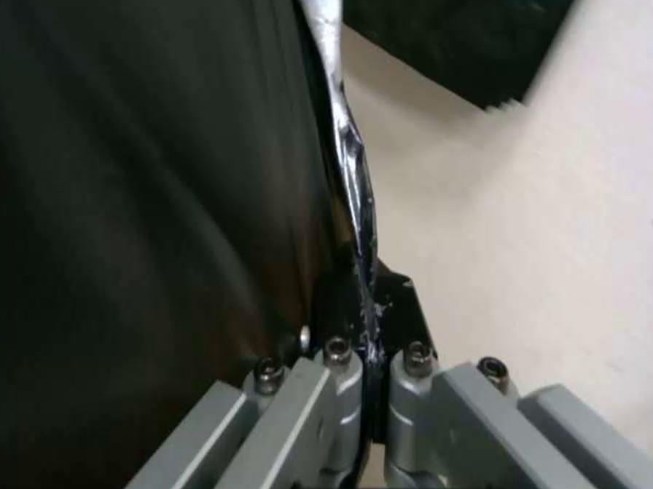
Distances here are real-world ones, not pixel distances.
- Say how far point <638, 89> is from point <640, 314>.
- Point <640, 314> lies at a distance from point <638, 89> of about 187 mm.
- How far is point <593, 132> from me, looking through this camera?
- The image puts point <593, 132> at a depth of 317 mm.
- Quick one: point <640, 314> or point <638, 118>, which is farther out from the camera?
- In terms of distance to the camera, between point <638, 118> and point <640, 314> the larger belongs to point <640, 314>.
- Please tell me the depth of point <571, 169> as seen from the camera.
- Point <571, 169> has a depth from the camera of 341 mm.
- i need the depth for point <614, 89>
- Point <614, 89> has a depth from the camera of 294 mm.
